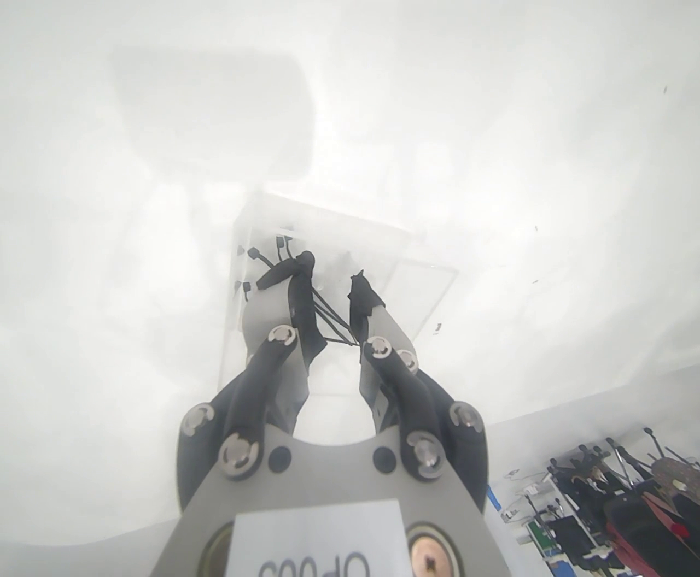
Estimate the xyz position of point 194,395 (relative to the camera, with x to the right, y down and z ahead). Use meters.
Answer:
(-0.109, 0.084, 0.187)

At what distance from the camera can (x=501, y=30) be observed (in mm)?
99

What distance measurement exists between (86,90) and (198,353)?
138 mm

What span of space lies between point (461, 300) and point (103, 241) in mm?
216

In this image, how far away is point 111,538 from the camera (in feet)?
0.983

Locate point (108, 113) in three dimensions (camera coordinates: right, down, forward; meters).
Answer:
(-0.087, -0.066, 0.093)

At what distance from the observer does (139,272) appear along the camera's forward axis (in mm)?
128

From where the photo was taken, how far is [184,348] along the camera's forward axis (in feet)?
0.522

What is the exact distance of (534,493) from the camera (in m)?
3.718

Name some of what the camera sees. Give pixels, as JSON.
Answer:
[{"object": "small clear plastic box", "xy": [408, 256]}]

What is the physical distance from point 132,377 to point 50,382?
4.6 cm

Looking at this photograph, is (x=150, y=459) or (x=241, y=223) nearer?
(x=241, y=223)

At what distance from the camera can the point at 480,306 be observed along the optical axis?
0.612ft

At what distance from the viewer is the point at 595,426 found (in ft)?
8.145

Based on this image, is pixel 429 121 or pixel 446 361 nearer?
pixel 429 121

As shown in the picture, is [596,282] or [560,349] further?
[560,349]

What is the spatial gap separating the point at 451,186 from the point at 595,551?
5.109 m

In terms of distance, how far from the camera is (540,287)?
18.6cm
